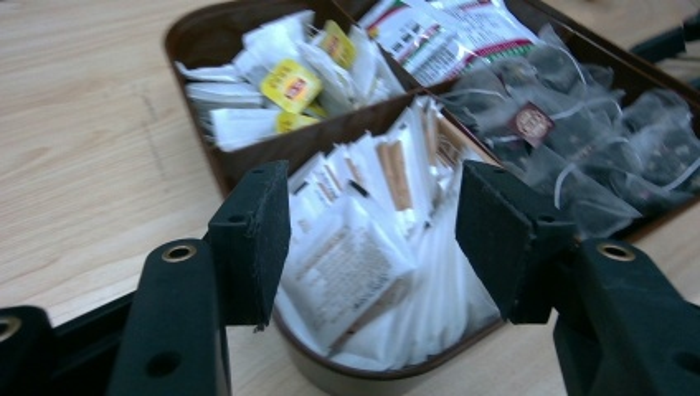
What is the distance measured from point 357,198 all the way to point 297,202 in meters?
0.030

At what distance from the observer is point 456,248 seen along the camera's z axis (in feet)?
0.494

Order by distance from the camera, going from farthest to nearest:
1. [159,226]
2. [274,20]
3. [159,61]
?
[159,61] > [274,20] > [159,226]

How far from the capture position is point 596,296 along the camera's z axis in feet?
0.200

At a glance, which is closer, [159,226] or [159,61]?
[159,226]

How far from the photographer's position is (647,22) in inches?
15.24

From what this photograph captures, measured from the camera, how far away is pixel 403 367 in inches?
4.92

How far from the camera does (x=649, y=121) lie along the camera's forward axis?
0.644 ft

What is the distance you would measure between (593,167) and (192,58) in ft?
0.804

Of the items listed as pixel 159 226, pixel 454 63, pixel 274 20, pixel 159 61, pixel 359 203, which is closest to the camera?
pixel 359 203

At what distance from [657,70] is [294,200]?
219 mm

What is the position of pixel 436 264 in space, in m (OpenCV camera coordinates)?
(0.037, 0.028, 0.148)

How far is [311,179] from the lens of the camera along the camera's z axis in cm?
18.5

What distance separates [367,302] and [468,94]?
0.131m

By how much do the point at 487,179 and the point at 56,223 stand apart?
0.236 meters

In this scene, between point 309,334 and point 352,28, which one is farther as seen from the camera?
point 352,28

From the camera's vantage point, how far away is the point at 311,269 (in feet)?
0.511

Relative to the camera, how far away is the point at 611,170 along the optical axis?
0.168 meters

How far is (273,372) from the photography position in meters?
0.165

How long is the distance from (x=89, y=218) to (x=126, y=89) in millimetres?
121

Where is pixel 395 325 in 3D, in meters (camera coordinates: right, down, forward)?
(0.018, 0.049, 0.137)

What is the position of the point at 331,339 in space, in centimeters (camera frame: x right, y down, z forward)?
(-0.7, 5.6, 14.1)
